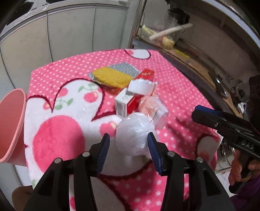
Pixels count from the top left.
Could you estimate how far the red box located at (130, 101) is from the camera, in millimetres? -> 156 millimetres
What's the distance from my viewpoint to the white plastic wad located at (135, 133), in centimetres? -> 11.9 centimetres
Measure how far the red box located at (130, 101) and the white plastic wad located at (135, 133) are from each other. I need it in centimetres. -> 5.6 centimetres
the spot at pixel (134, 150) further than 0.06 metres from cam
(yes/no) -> yes
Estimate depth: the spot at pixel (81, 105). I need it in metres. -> 0.177 metres
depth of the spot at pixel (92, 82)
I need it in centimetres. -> 21.5 centimetres
